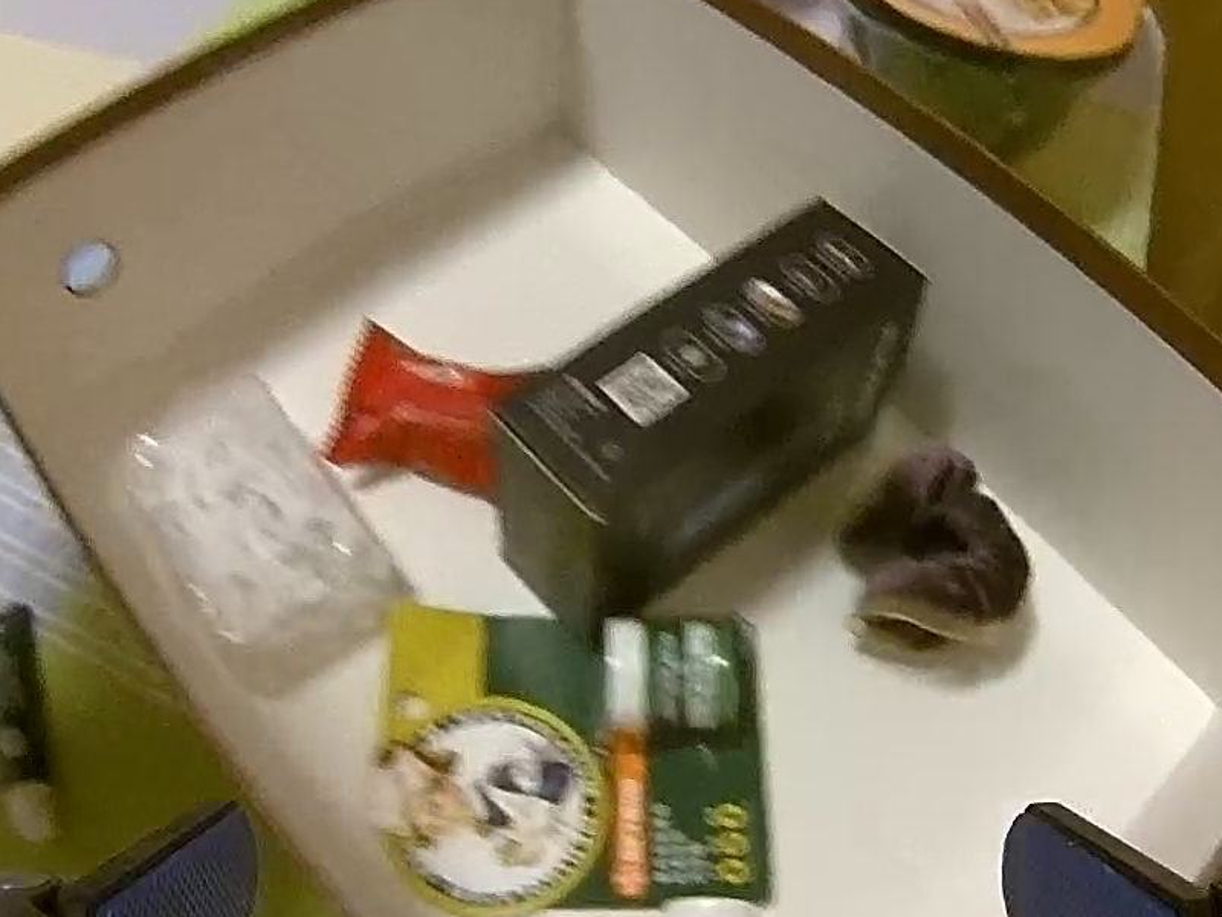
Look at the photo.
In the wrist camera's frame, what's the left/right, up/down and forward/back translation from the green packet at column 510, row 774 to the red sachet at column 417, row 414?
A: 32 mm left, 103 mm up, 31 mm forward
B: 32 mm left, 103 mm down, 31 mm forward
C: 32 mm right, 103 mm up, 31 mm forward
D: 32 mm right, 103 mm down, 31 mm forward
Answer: A
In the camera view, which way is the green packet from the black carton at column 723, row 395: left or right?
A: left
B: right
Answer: A
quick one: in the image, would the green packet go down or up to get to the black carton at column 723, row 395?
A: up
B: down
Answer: A
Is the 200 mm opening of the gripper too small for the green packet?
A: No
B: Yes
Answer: A
